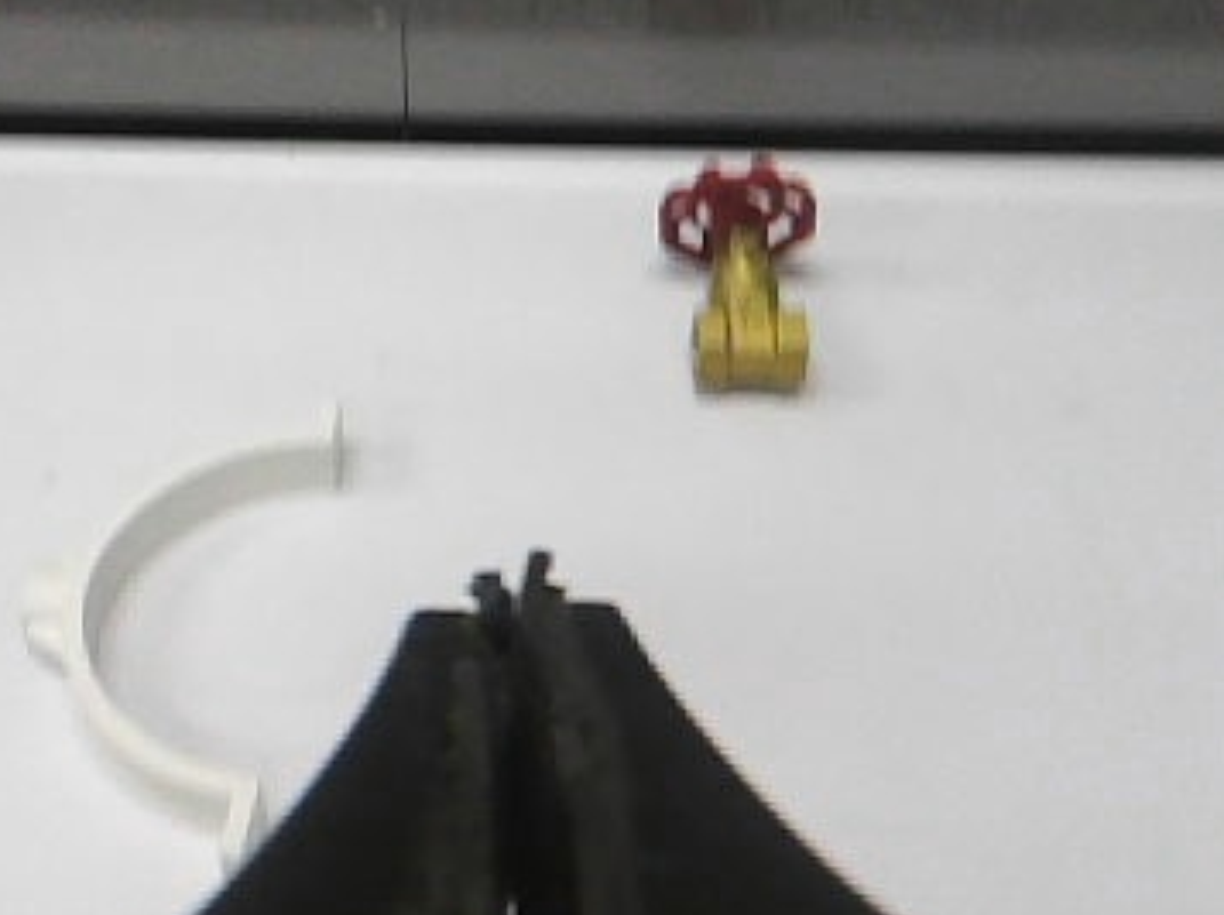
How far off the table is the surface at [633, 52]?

38 millimetres

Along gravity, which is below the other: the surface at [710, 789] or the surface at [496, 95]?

the surface at [496, 95]

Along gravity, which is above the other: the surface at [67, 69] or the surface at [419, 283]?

the surface at [67, 69]

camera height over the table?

363 millimetres

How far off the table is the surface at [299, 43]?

40 millimetres

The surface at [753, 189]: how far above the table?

39 millimetres

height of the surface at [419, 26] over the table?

49 millimetres

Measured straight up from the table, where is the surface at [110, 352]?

0 millimetres

